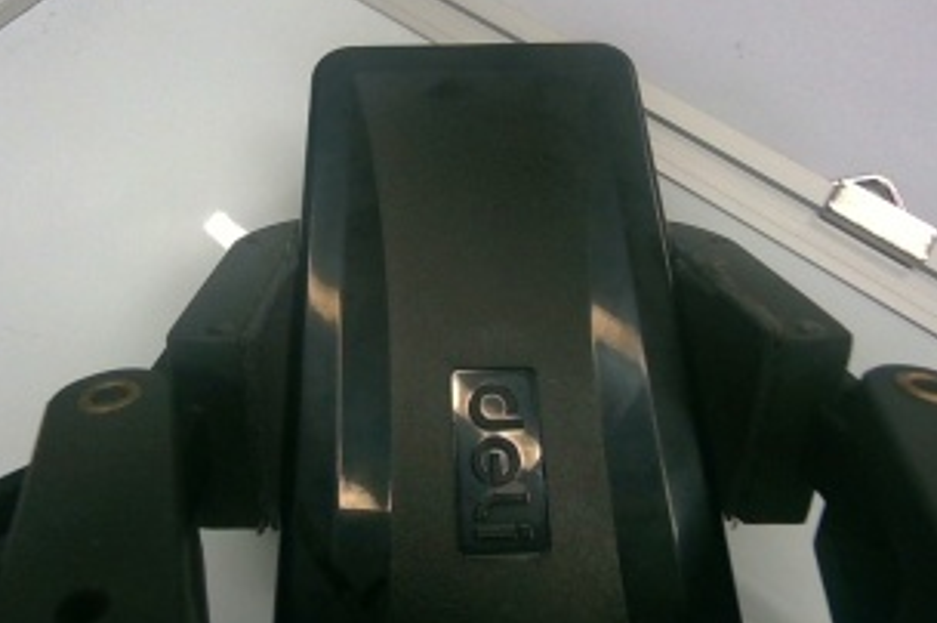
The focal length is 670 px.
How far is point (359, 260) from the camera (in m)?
0.09
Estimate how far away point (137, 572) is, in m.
0.05
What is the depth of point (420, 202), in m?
0.09
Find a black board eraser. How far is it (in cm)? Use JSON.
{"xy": [473, 189], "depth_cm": 8.9}
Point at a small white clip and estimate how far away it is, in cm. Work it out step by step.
Pixel: (879, 214)
Edge pixels: (832, 185), (931, 242)
Size in the image = √((931 - 832)² + (242 - 185)²) = 114 px
True size ≈ 1.9 cm
Depth = focal length × true size / size in the image = 670 × 1.9 / 114 = 11.2 cm
